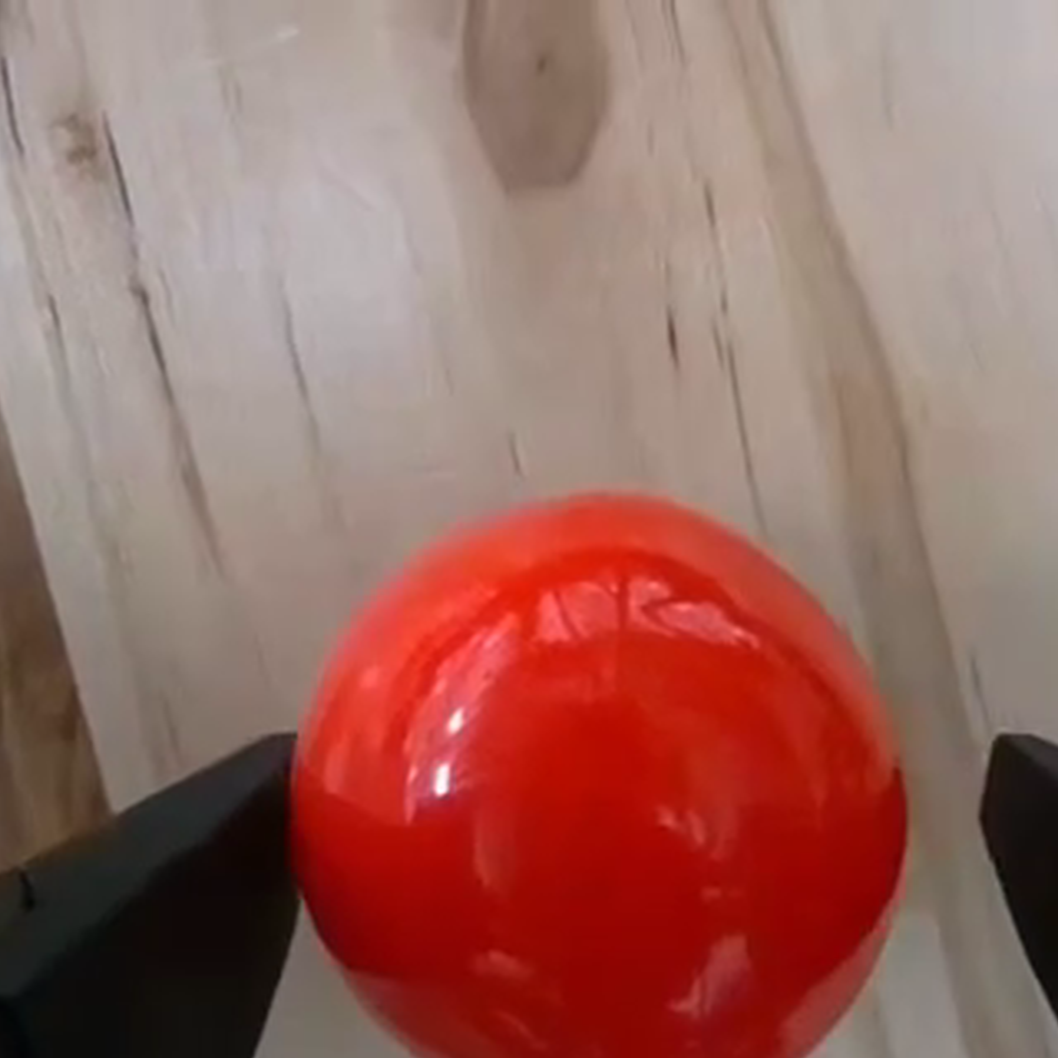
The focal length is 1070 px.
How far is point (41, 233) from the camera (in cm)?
11.3
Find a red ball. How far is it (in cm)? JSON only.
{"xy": [603, 798], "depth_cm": 8.1}
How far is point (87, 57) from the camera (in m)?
0.11
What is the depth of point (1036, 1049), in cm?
13.1
